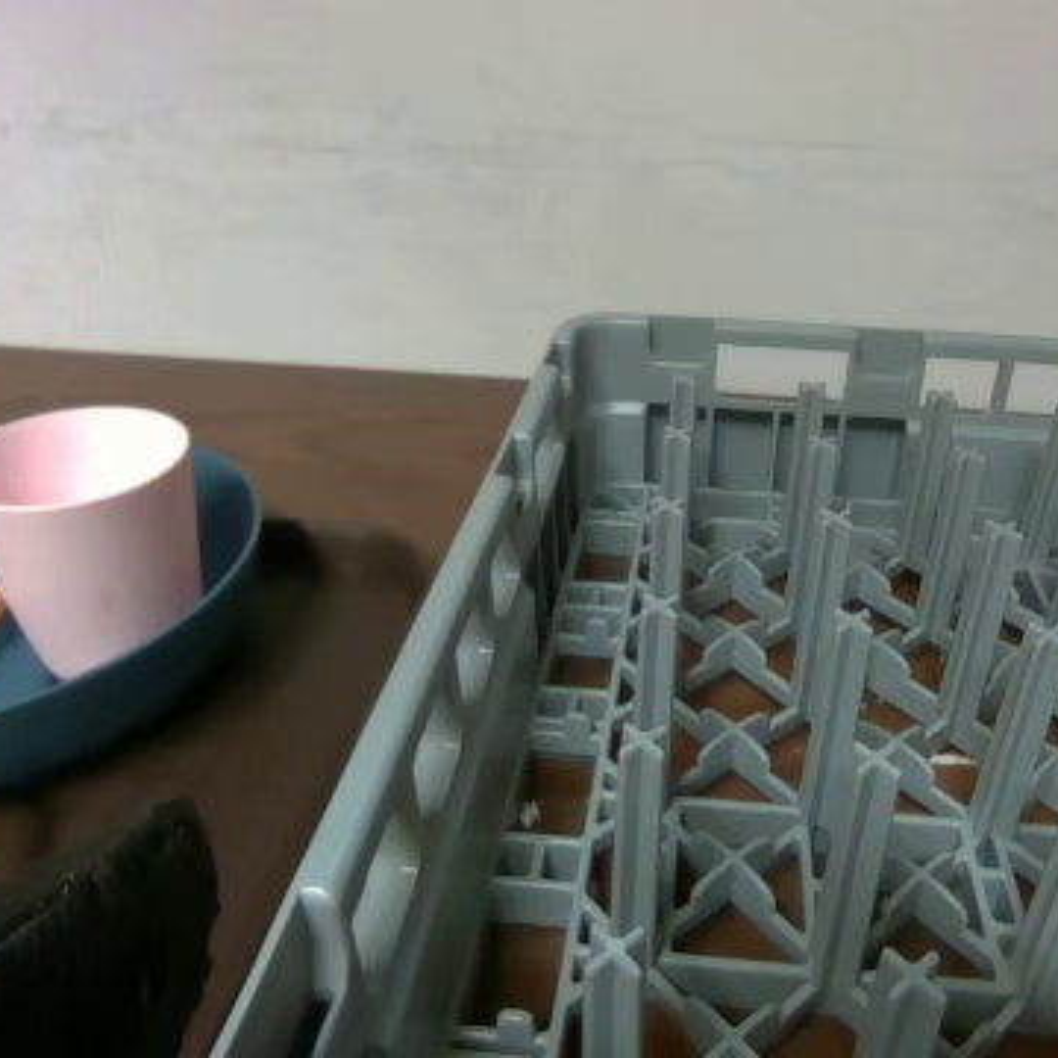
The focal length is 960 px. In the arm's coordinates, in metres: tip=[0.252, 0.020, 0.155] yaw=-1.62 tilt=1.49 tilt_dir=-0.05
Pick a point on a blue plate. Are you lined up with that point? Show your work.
Blue plate: pixel (7, 724)
Where the gripper would land if lowered straight down: below the image
Offset right in the image ≈ -0.191 m
Offset up in the image ≈ 0.149 m
Image right, in the arm's axes = (cos(yaw), sin(yaw)) = (cos(-1.62), sin(-1.62)) = (-0.049, -0.999)
Image up, in the arm's axes = (-sin(yaw), cos(yaw)) = (0.999, -0.049)
Move = offset right × image right + offset up × image up = -0.191 × (-0.049, -0.999) + 0.149 × (0.999, -0.049) = (0.158, 0.184) m
Goal = tip + move = (0.252, 0.020) + (0.158, 0.184) = (0.410, 0.204) m
Length of the move = √(0.158² + 0.184²) = 0.243 m
Lined up (within 0.02 m)? 0.243 ≥ 0.02, so no
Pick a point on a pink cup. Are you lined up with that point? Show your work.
Pink cup: pixel (92, 553)
Where the gripper would land if lowered straight down: below the image
Offset right in the image ≈ -0.182 m
Offset up in the image ≈ 0.198 m
Image right, in the arm's axes = (cos(yaw), sin(yaw)) = (cos(-1.62), sin(-1.62)) = (-0.049, -0.999)
Image up, in the arm's axes = (-sin(yaw), cos(yaw)) = (0.999, -0.049)
Move = offset right × image right + offset up × image up = -0.182 × (-0.049, -0.999) + 0.198 × (0.999, -0.049) = (0.207, 0.172) m
Goal = tip + move = (0.252, 0.020) + (0.207, 0.172) = (0.459, 0.192) m
Length of the move = √(0.207² + 0.172²) = 0.269 m
Lined up (within 0.02 m)? 0.269 ≥ 0.02, so no
